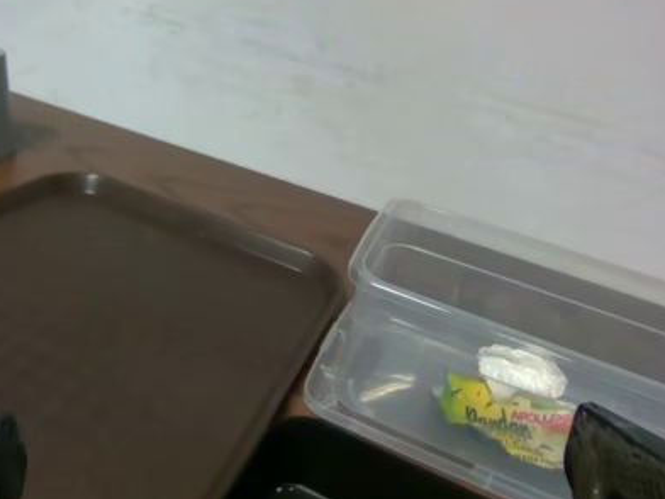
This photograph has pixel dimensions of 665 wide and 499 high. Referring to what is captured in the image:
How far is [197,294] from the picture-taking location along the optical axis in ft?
1.339

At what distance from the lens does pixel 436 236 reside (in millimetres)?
362

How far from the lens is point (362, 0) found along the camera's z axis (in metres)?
0.544

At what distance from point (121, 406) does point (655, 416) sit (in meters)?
0.337

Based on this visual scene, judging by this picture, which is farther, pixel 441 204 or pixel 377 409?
pixel 441 204

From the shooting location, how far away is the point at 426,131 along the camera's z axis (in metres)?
0.576

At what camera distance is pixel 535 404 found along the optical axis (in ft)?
1.154

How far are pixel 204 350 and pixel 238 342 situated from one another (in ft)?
0.086

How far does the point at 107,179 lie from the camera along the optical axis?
512 mm

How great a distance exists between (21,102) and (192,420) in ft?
1.841

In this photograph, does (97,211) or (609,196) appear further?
(609,196)

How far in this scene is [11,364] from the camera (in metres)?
0.305

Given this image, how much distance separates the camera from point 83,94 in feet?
2.190

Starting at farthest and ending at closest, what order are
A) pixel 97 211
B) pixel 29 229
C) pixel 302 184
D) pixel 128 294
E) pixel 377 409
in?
pixel 302 184 → pixel 97 211 → pixel 29 229 → pixel 128 294 → pixel 377 409

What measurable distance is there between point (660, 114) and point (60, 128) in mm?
624

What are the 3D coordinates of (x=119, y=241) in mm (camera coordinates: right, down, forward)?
(-176, -6, 442)

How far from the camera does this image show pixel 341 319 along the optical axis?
1.295 ft

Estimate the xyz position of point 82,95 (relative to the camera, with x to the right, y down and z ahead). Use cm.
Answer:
(-31.6, -19.4, 66.9)

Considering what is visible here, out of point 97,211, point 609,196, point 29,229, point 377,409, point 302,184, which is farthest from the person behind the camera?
point 302,184

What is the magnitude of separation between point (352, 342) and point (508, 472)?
0.401 feet

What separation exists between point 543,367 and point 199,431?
0.218 m

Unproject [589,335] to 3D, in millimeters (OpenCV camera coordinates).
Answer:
(173, 58, 388)
